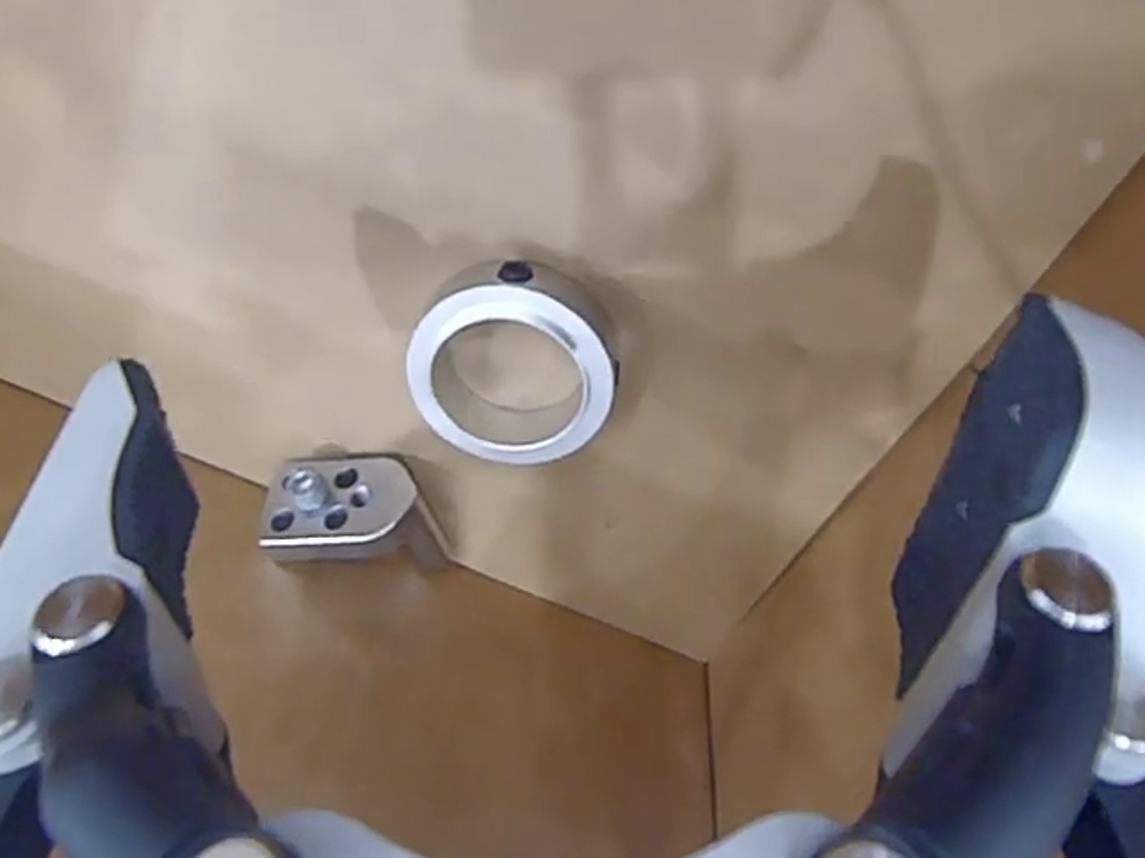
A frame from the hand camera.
[request] How long do you think the small metal bracket is? In m, please. A rough figure will do. Answer in a sentence.
[reply] The object referred to as the small metal bracket is roughly 0.04 m long.
[request] Quick check: the small metal bracket wider than 0.05 m? Yes or no?
[reply] no
